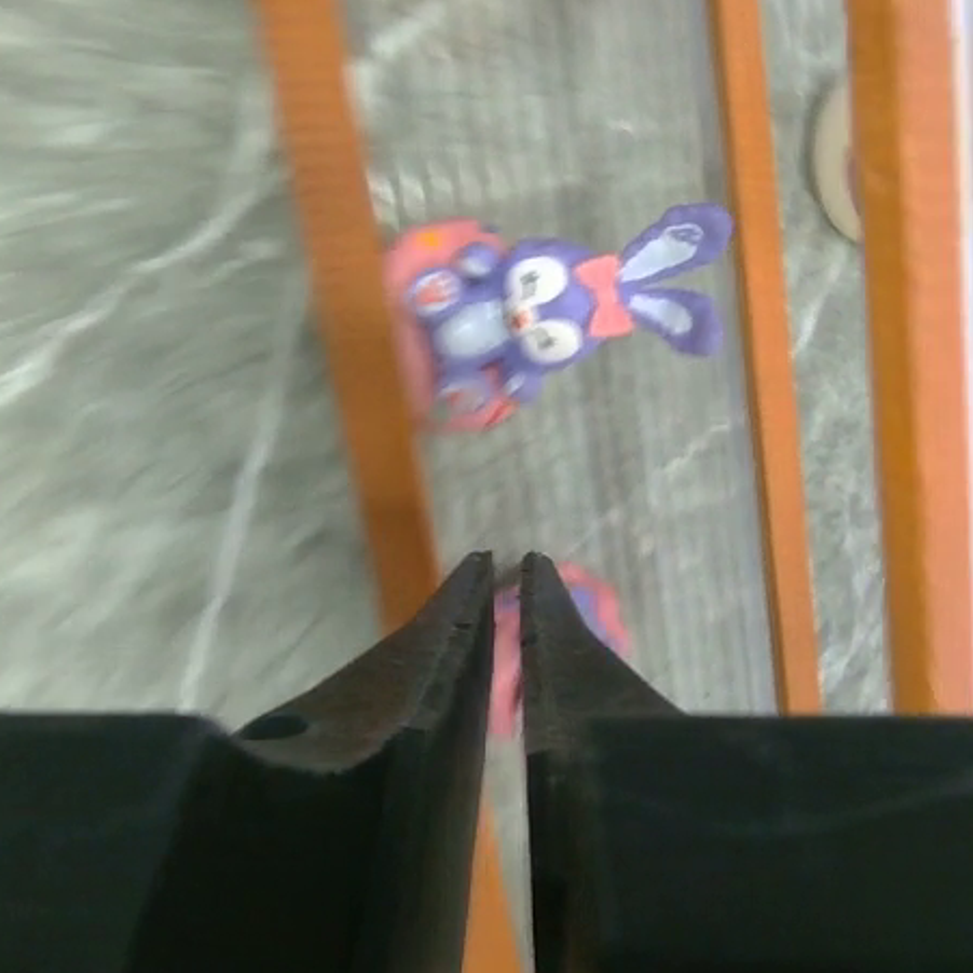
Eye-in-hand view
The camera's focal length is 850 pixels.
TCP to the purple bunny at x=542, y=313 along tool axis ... 9.8 cm.
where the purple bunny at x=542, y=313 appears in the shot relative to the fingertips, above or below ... Above.
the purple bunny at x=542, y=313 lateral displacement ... Right 0.6 cm.
